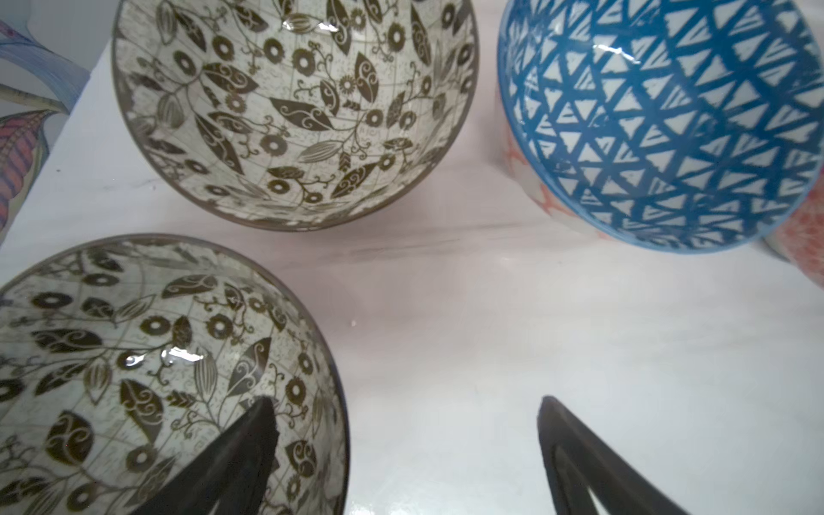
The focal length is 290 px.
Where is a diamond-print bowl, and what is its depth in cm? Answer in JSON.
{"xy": [662, 99], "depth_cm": 13.7}
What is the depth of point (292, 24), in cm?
13.1
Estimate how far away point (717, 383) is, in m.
0.144
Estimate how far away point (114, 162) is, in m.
0.144
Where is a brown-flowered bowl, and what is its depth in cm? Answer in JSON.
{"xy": [296, 108], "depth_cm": 14.0}
